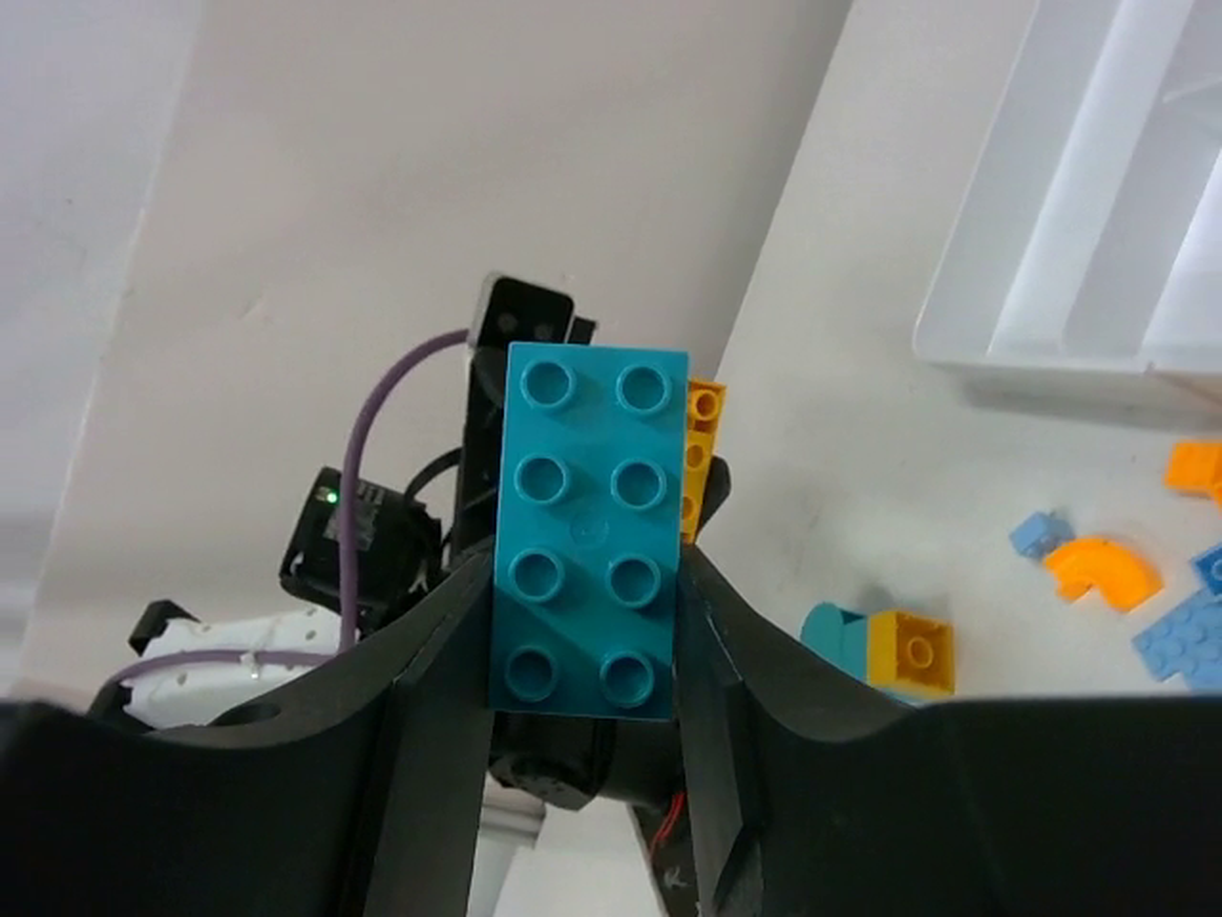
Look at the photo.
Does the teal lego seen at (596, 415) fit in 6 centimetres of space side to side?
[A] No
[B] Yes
B
